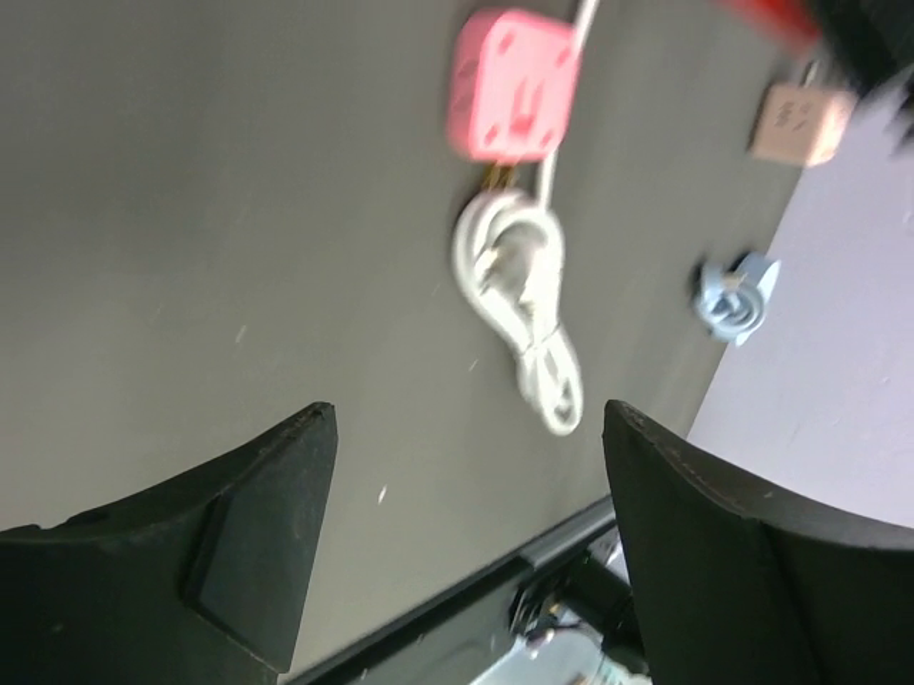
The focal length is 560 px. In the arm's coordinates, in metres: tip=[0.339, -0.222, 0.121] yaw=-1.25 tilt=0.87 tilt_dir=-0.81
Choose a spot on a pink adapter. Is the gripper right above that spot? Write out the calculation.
Pink adapter: pixel (516, 56)
Going straight down, the gripper lands at: (269, 298)
Offset right in the picture ≈ 0.114 m
Offset up in the picture ≈ 0.077 m
Picture right, in the arm's axes = (cos(yaw), sin(yaw)) = (cos(-1.25), sin(-1.25)) = (0.315, -0.949)
Picture up, in the arm's axes = (-sin(yaw), cos(yaw)) = (0.949, 0.315)
Move = offset right × picture right + offset up × picture up = 0.114 × (0.315, -0.949) + 0.077 × (0.949, 0.315) = (0.109, -0.084) m
New position = tip + move = (0.339, -0.222) + (0.109, -0.084) = (0.448, -0.306) m
Length of the move = √(0.109² + (-0.084)²) = 0.138 m
Lined up (within 0.02 m)? 0.138 ≥ 0.02, so no
